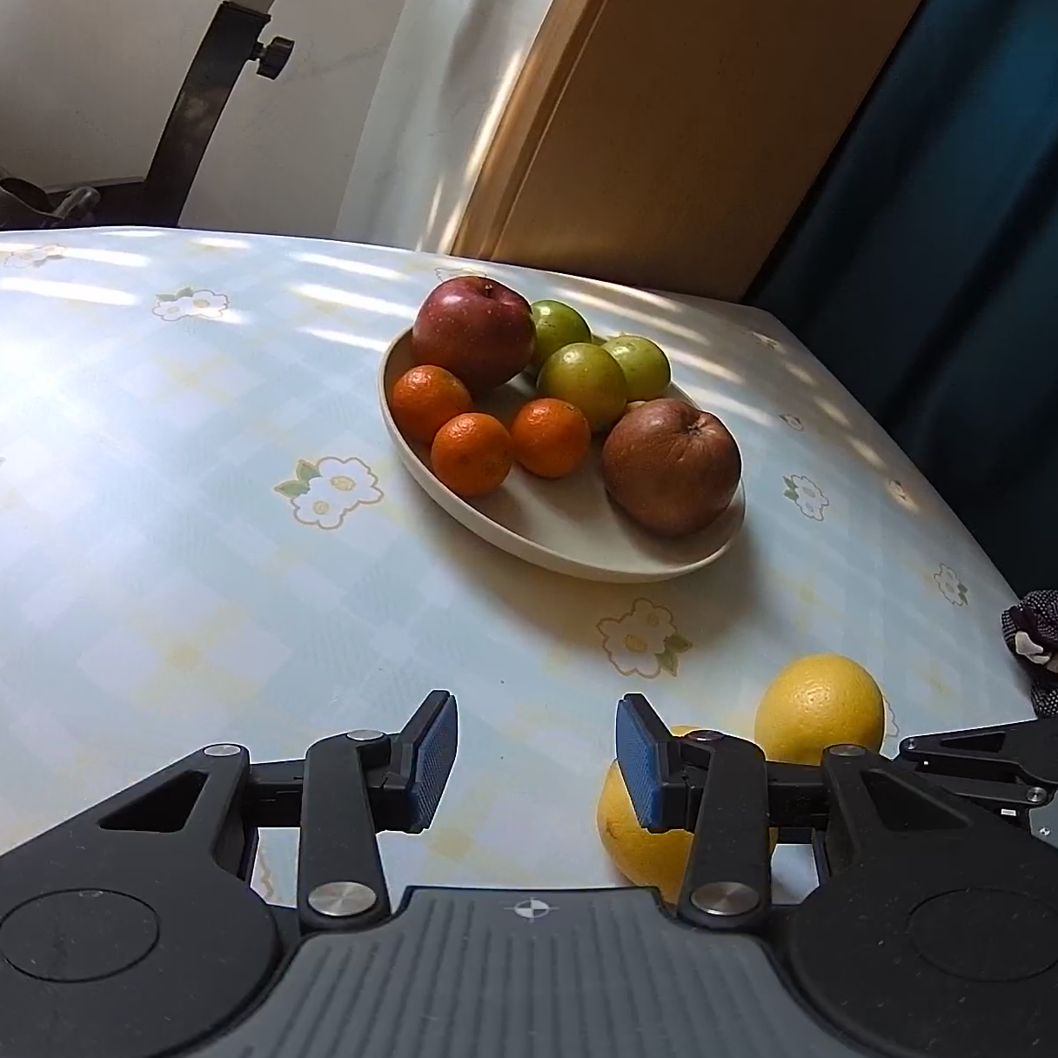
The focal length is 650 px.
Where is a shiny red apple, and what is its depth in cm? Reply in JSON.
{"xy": [475, 327], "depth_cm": 28.9}
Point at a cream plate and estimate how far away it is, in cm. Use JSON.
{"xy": [552, 524], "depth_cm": 29.6}
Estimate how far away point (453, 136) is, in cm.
58.4
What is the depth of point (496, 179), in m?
0.49
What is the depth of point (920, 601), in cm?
38.8
